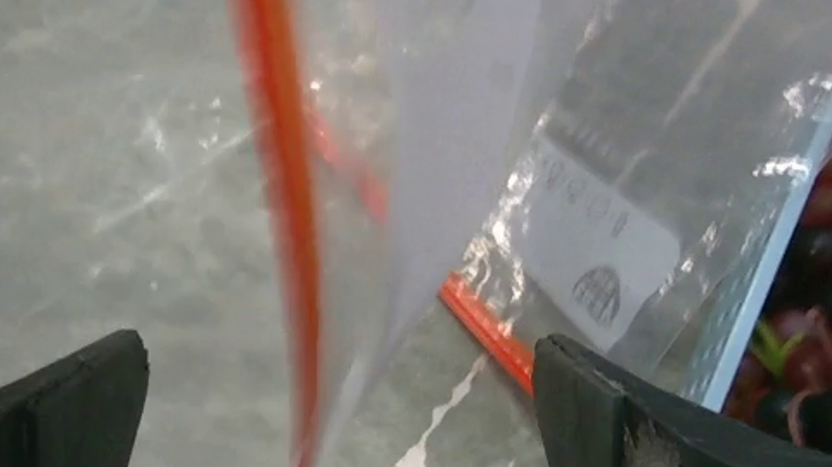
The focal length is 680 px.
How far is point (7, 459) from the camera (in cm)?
9.2
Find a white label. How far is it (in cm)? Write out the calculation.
Position in the image: (595, 251)
Edge pixels: (544, 289), (618, 192)
Span in the image = √((618 − 544)² + (289 − 192)²) = 122 px
Actual span ≈ 5.8 cm
Depth = focal length × actual span ÷ span in the image = 680 × 5.8 ÷ 122 = 32.3 cm
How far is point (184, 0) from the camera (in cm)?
38.4
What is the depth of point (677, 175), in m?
0.318
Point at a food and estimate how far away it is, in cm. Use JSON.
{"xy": [819, 384], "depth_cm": 22.8}
